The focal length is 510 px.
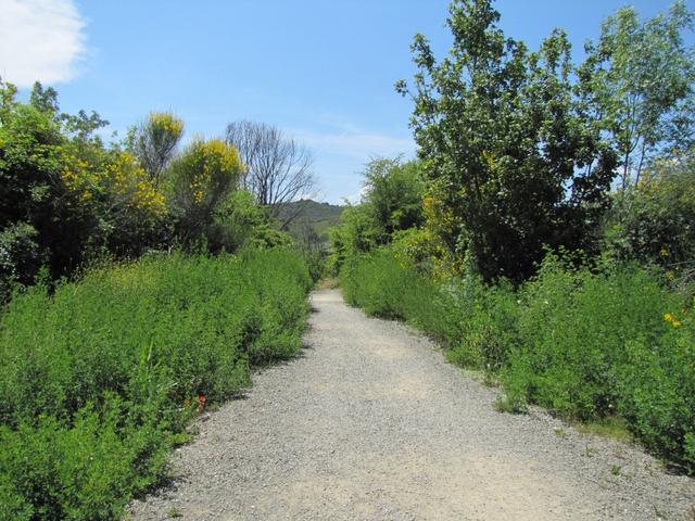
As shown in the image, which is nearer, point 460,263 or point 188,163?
point 460,263

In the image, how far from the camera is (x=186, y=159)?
795 inches

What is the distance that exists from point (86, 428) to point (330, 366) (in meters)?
4.81

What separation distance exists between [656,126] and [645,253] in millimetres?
8525

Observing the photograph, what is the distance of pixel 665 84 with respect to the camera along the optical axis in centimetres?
1531

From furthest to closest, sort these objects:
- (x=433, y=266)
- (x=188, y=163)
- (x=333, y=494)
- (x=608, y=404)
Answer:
(x=188, y=163) > (x=433, y=266) > (x=608, y=404) > (x=333, y=494)

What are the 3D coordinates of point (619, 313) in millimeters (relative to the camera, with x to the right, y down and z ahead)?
(3158, 612, 5898)

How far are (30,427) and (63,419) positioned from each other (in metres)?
0.35

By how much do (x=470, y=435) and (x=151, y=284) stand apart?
553cm

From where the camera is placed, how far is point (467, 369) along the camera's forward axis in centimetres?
817

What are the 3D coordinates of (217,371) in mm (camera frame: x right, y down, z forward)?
(-1603, 1375, 6273)

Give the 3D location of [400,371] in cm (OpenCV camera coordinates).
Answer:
(83, 175, 799)

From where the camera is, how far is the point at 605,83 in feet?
34.4

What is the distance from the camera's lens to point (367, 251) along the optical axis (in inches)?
952

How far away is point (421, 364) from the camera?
8.55 m

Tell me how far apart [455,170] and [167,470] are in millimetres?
8424

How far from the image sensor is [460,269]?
1152 cm

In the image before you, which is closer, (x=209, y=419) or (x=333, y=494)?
(x=333, y=494)

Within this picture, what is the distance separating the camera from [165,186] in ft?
62.6

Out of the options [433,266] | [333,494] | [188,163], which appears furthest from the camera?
[188,163]

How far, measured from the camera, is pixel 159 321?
6.25 metres

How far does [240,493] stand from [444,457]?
1.85 meters

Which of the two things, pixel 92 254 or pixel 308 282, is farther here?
pixel 308 282
